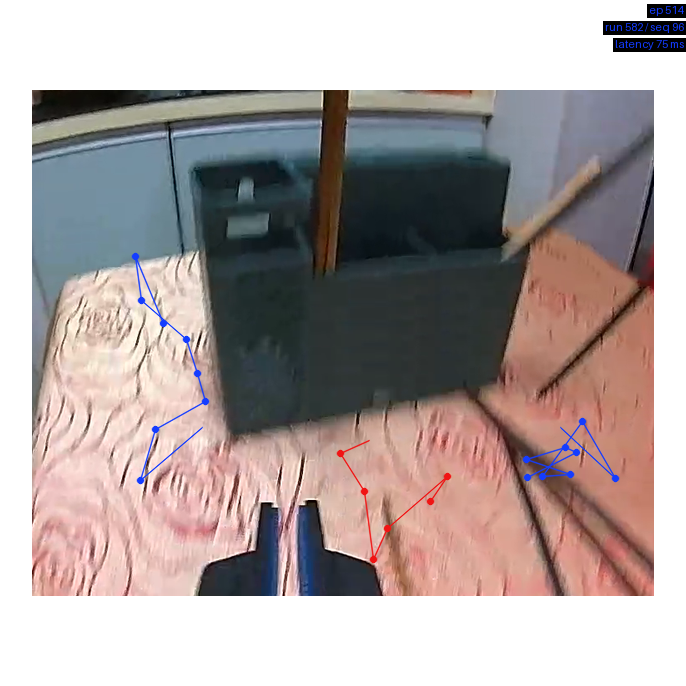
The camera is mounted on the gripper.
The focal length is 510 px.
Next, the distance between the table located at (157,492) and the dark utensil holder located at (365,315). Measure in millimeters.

I get 165 mm.

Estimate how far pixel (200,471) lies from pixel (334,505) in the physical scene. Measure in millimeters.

Around 87 mm.

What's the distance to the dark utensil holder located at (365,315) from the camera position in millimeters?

Somewhere near 306 mm.

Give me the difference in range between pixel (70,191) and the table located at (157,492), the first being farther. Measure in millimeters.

Approximately 697 mm.

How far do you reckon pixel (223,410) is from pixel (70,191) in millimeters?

The distance is about 899 mm.

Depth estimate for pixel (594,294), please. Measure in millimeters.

Roughly 539 mm.

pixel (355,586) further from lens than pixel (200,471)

No.

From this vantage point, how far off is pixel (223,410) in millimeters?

It's about 352 mm away.

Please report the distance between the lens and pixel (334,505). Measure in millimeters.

290 mm, roughly.

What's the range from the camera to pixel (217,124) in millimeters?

That's 1013 mm.

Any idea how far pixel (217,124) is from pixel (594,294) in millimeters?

It comes to 832 mm.

